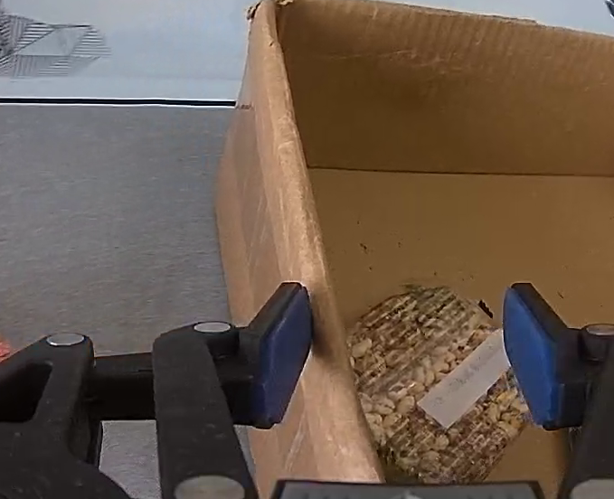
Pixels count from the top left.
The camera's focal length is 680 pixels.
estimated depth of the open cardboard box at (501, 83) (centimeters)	31.6
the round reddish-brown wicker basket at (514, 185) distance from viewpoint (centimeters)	No round reddish-brown wicker basket visible.
